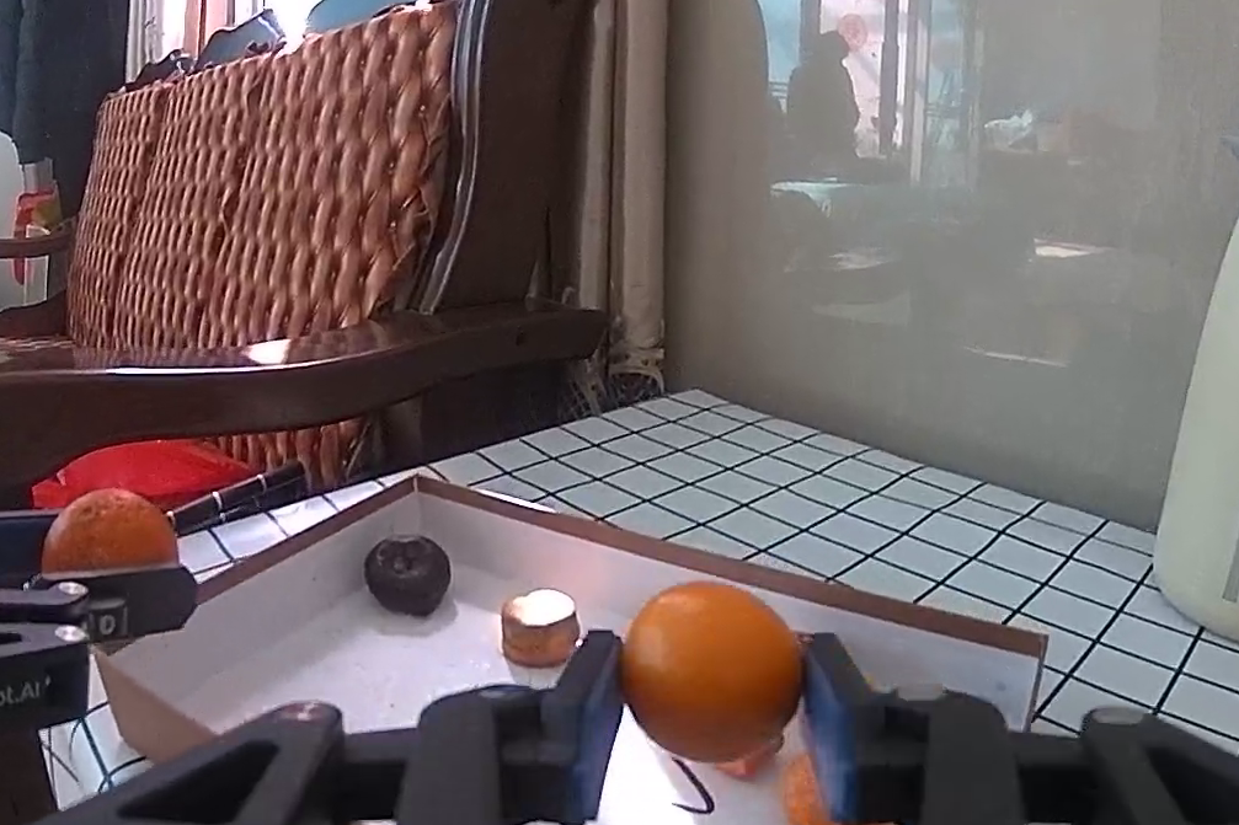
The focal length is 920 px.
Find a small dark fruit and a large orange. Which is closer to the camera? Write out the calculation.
Small dark fruit: at (404, 569), depth ≈ 41.8 cm
Large orange: at (711, 669), depth ≈ 12.7 cm
Depths: 12.7 < 41.8
Closer to the camera: large orange
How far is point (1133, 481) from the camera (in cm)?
57.5
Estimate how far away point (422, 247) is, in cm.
72.7
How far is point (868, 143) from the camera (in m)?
0.664
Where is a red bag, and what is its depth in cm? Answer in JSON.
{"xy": [165, 470], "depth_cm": 79.1}
